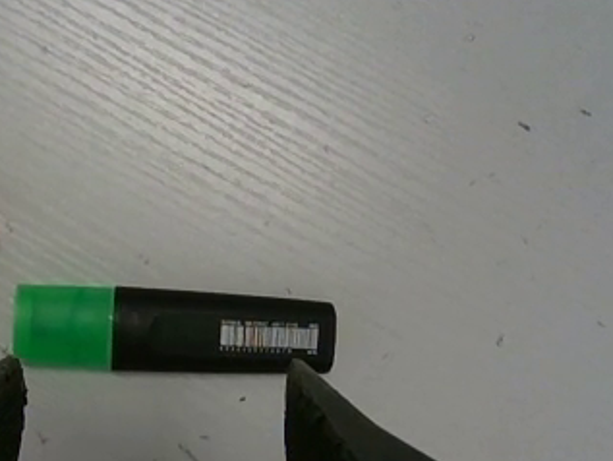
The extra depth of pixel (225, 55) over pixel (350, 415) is 14.4 cm.
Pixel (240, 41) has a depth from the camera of 26.0 cm.
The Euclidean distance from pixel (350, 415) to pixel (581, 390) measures 18.7 cm.
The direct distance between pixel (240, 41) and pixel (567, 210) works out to 12.6 cm.
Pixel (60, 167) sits 24.7 cm from the camera.
